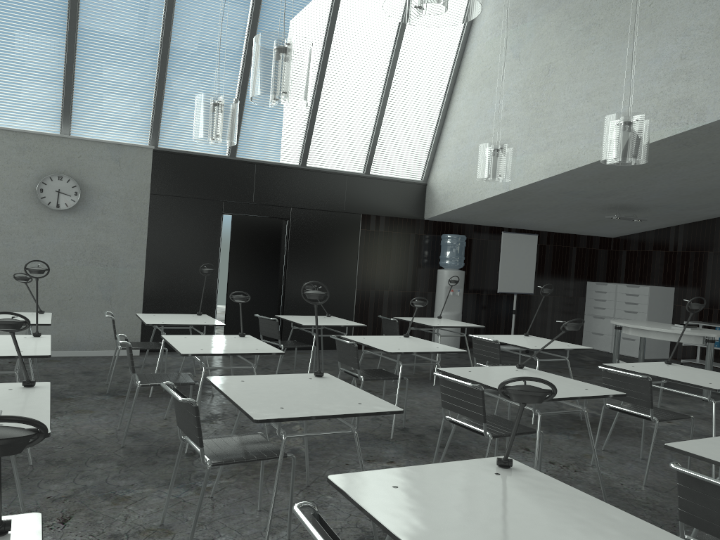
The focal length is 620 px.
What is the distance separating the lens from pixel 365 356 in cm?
850

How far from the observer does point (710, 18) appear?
554cm

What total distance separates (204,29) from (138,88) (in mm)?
1061

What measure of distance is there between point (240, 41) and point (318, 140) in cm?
163

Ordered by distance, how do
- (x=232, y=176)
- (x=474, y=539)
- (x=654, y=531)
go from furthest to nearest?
(x=232, y=176), (x=654, y=531), (x=474, y=539)

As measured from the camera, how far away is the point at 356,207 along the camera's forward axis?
8977mm

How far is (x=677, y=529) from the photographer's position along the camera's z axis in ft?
10.9

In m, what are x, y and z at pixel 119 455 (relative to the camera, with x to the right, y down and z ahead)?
(-1.52, 1.17, 3.95)

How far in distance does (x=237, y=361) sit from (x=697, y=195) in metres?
6.26

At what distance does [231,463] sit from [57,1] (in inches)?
243

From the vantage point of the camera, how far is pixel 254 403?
2777mm

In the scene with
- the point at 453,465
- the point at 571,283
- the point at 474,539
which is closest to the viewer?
the point at 474,539

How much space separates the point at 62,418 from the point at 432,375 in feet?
13.5

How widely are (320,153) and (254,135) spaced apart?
3.20 ft

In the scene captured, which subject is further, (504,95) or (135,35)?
(504,95)

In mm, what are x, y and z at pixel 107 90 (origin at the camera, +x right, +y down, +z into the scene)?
(-2972, -2112, 7331)

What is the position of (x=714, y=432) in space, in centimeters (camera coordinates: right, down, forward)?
(226, 104, 399)

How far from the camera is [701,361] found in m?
9.42

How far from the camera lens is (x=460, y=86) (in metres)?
8.92

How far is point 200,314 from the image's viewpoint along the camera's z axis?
21.0 ft

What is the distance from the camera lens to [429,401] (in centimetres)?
598
